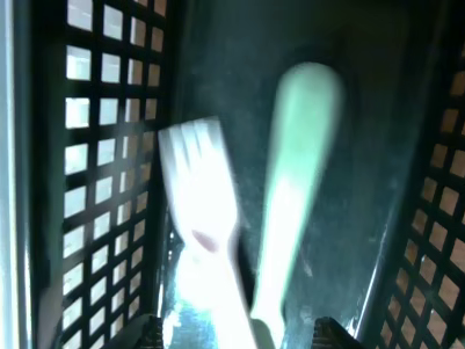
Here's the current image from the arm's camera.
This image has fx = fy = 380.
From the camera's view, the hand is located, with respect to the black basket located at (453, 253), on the left.
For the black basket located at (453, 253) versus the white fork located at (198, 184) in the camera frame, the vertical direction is down.
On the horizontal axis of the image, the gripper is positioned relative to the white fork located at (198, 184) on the right.
